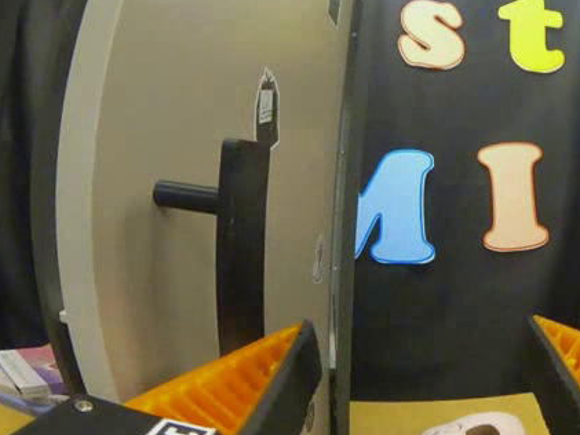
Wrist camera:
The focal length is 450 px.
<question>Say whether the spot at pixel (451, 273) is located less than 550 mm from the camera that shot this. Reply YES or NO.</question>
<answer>YES</answer>
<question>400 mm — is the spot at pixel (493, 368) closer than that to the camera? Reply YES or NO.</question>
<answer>YES</answer>
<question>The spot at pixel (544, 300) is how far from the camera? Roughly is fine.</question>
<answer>275 mm</answer>
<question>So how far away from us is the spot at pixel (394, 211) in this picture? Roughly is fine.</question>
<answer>291 mm</answer>
